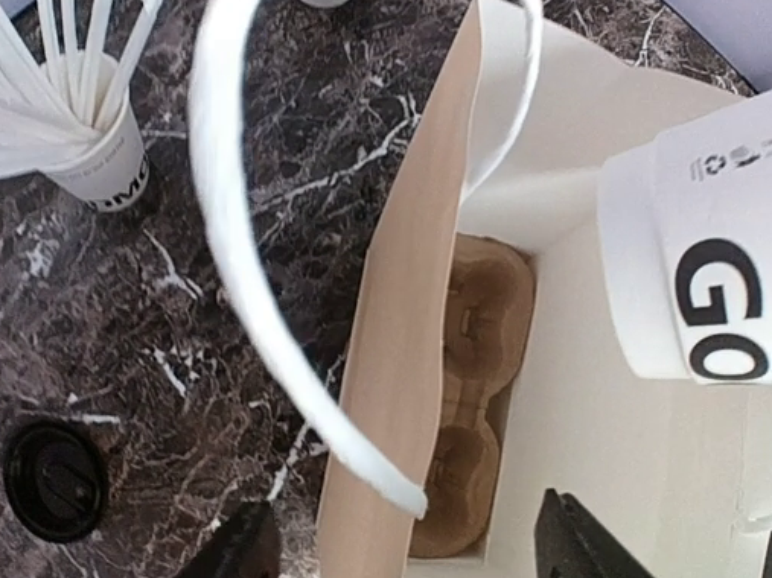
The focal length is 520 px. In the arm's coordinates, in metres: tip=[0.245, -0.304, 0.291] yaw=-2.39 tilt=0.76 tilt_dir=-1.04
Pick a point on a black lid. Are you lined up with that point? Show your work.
Black lid: pixel (55, 481)
Spot straight below the gripper: (328, 447)
Error right in the image ≈ -0.206 m
Error up in the image ≈ -0.042 m
Image right, in the arm's axes = (cos(yaw), sin(yaw)) = (cos(-2.39), sin(-2.39)) = (-0.731, -0.683)
Image up, in the arm's axes = (-sin(yaw), cos(yaw)) = (0.683, -0.731)
Move = error right · image right + error up · image up = -0.206 · (-0.731, -0.683) + (-0.042) · (0.683, -0.731) = (0.122, 0.171) m
Target = tip + move = (0.245, -0.304) + (0.122, 0.171) = (0.367, -0.133) m
Length of the move = √(0.122² + 0.171²) = 0.210 m
Lined up (within 0.02 m)? 0.210 ≥ 0.02, so no
